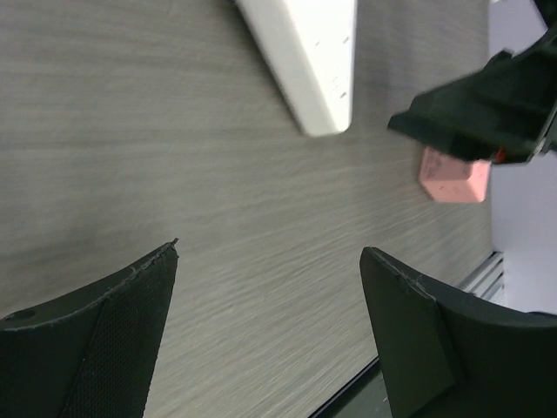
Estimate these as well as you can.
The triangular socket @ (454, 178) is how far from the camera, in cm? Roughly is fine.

Its depth is about 38 cm.

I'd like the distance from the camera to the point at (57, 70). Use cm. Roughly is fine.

The camera is 15 cm from the point at (57, 70).

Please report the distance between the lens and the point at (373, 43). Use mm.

Estimated at 338 mm.

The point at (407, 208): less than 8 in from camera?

no

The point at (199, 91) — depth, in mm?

Maybe 204 mm.

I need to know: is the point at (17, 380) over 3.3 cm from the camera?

yes

